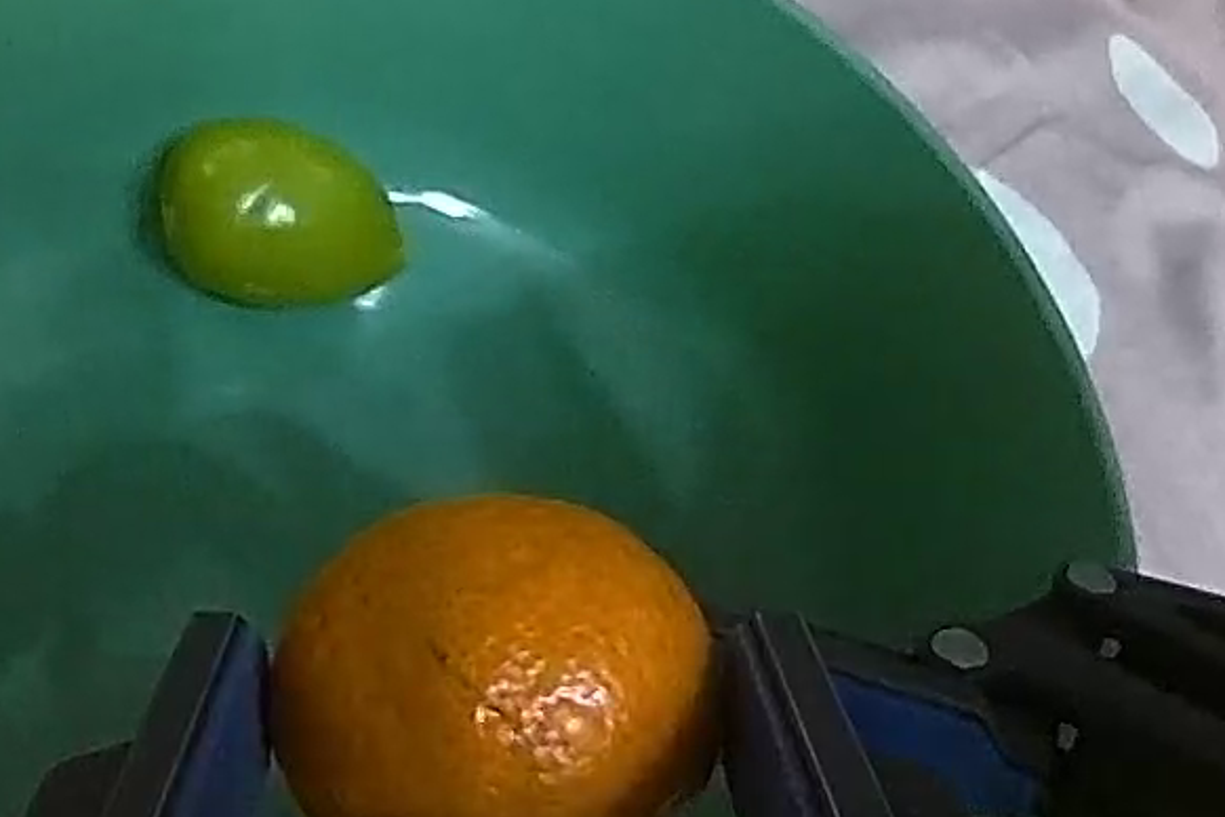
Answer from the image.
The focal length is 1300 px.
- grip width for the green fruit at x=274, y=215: 1.7in
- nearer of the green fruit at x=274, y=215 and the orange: The orange
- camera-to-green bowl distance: 10.2in
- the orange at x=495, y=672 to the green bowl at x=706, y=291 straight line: 6.3in
